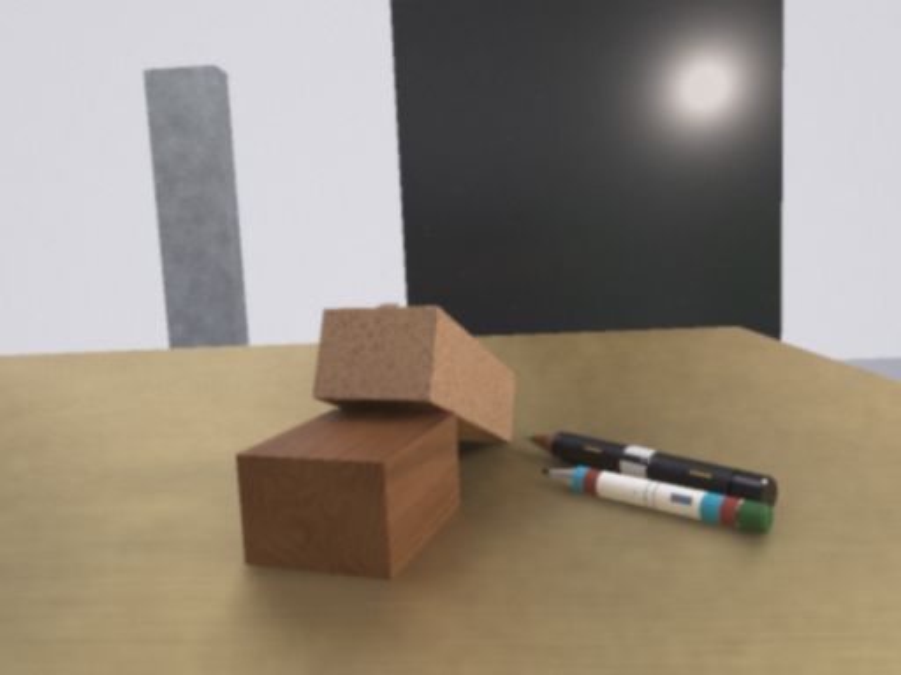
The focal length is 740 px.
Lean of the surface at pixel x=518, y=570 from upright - 90 deg
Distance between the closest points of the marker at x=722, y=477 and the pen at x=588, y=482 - 0.8 cm
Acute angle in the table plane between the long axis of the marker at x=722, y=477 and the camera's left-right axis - 51 deg
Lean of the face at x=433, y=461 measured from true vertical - 0 deg
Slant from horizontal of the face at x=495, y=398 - 90 deg
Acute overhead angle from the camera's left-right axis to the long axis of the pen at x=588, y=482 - 44 deg
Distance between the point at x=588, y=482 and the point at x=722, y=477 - 5.1 cm
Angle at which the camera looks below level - 7 deg
